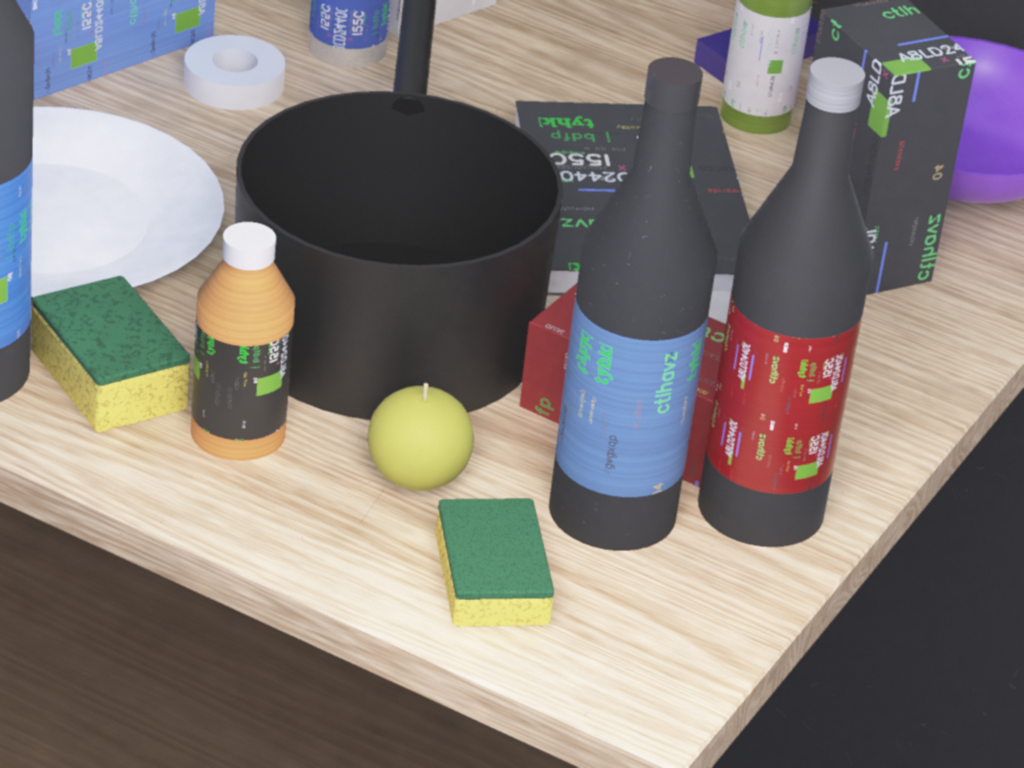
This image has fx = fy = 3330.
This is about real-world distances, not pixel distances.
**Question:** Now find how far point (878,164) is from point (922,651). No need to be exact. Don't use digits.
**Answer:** Seventy-seven centimetres

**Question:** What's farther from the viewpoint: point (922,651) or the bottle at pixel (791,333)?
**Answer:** Point (922,651)

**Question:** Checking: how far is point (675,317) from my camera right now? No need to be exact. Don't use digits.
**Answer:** One hundred eighty-five centimetres

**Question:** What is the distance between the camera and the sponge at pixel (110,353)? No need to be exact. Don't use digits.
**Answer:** One hundred ninety-eight centimetres

